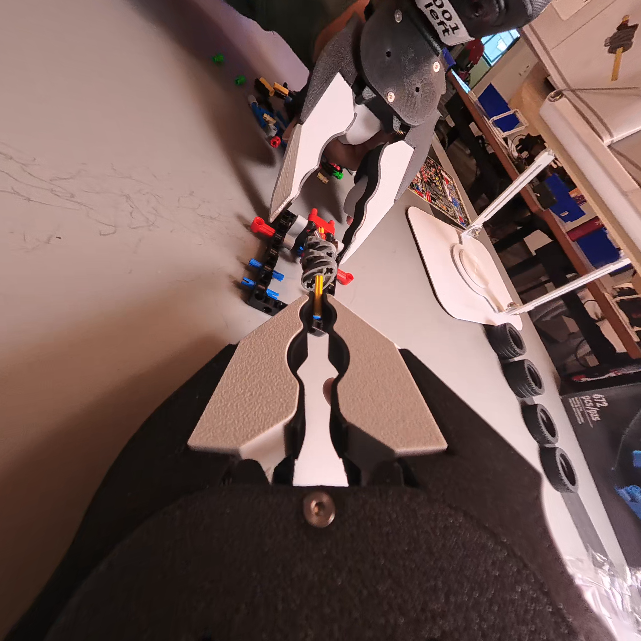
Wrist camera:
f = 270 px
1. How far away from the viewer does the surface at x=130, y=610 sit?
about 4 centimetres
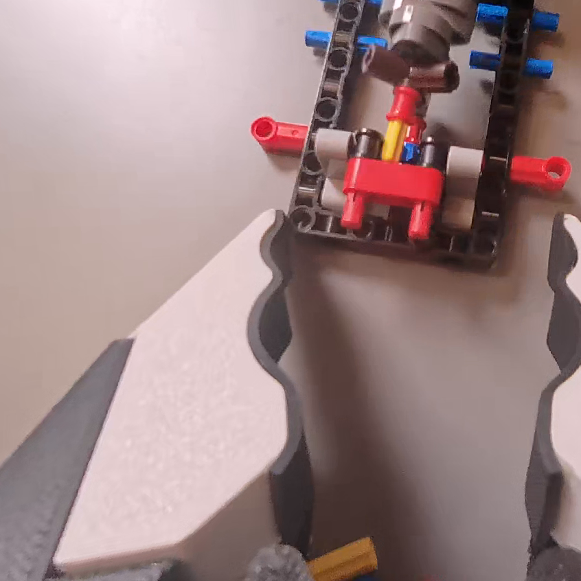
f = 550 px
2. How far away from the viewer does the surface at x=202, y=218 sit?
about 16 centimetres
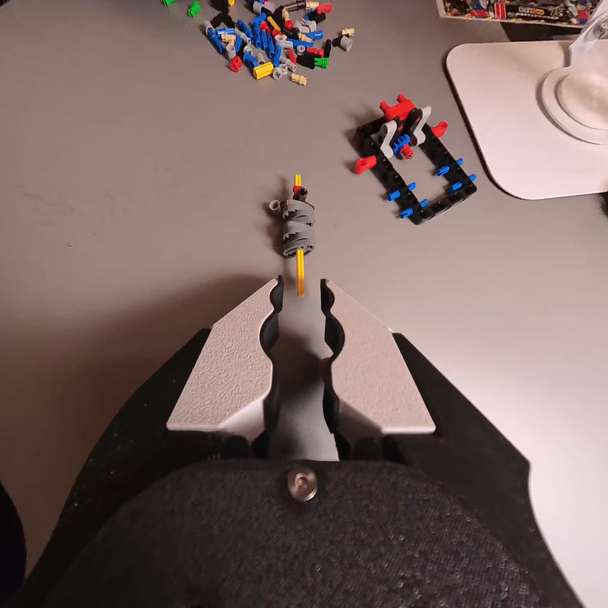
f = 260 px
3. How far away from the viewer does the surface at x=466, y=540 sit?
about 4 centimetres
